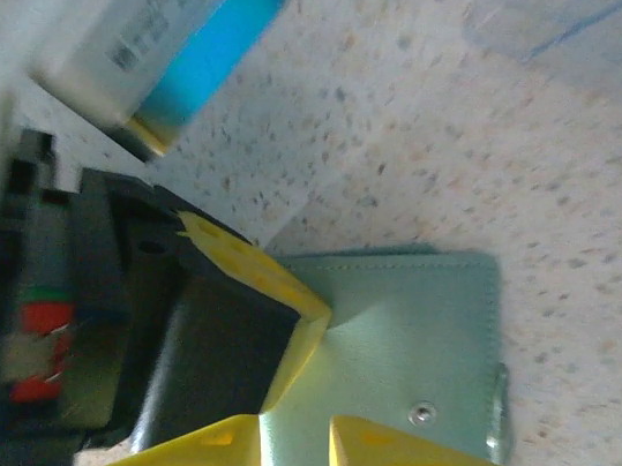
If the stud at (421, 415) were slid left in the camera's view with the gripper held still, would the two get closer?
yes

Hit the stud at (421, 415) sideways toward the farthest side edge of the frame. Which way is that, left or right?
left

